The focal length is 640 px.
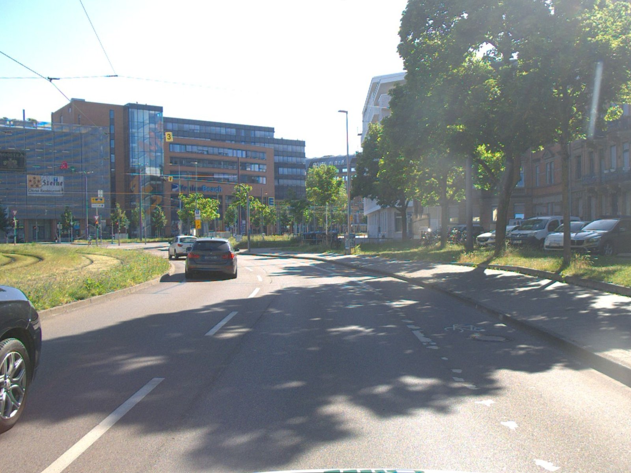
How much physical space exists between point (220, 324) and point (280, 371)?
385 cm

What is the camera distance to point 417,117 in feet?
71.0

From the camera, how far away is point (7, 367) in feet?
16.4

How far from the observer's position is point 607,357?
737 centimetres

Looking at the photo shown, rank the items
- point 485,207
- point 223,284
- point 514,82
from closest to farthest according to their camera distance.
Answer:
point 514,82 < point 223,284 < point 485,207

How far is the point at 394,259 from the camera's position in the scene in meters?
31.8

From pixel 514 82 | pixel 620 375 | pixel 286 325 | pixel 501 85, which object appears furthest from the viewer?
pixel 501 85

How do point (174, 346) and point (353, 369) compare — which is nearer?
point (353, 369)

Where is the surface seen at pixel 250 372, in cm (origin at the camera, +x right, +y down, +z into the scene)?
(-71, 142, 704)

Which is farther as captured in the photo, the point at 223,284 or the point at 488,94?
the point at 223,284

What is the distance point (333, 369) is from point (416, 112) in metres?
15.6

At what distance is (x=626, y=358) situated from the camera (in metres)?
7.10

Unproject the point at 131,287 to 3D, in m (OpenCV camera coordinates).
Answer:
(-4.81, 1.29, 16.91)

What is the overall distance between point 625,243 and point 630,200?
23532 mm

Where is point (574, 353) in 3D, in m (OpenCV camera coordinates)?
(3.37, 1.45, 8.16)

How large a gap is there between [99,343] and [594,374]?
20.7 ft

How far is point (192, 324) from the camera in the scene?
10.8 m

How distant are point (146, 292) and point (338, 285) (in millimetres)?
5760

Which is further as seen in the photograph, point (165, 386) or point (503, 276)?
point (503, 276)

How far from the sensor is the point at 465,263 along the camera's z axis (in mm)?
24535

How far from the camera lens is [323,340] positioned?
9.03 m

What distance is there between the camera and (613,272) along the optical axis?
584 inches

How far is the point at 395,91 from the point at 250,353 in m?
16.1
